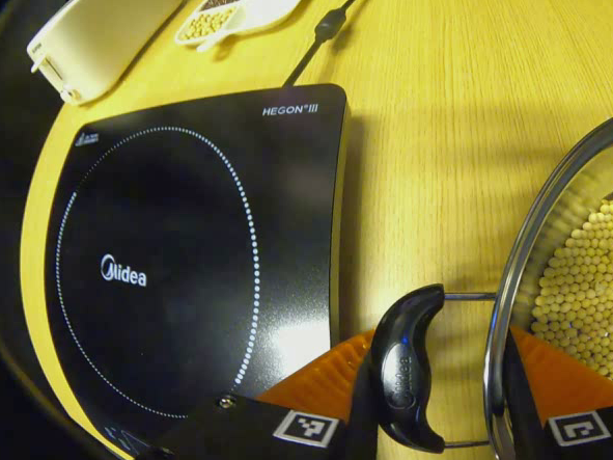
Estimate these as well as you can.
### What's the camera depth reading for the handle seen at 406,367?
Approx. 10.8 cm.

### What's the distance from my viewpoint to pixel 282,89?
Approx. 18.7 cm.

### What distance is the cooktop seen at 187,250 from the camera at?
Approx. 18.2 cm.

### Need the closer of pixel 357,53 and pixel 502,363 to the camera.
Pixel 502,363.

### Give me the depth of pixel 175,230.
Approx. 18.8 cm.

### how far the handle seen at 406,367 from the cooktop seen at 187,250
Approx. 13.2 cm.

### Find the distance between pixel 373,210 and the camera.
Approx. 19.8 cm.

### Compute the depth of pixel 560,426 in camera coordinates.
Approx. 5.2 cm.

